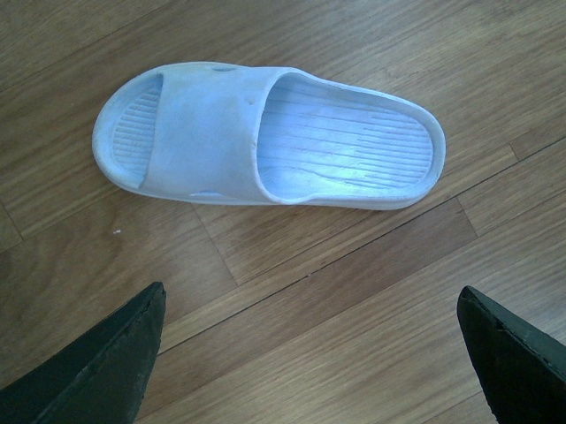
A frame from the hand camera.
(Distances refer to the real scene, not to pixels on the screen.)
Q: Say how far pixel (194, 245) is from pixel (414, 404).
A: about 20.3 centimetres
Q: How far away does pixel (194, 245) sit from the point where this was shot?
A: about 25.5 centimetres
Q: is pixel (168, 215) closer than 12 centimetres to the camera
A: no
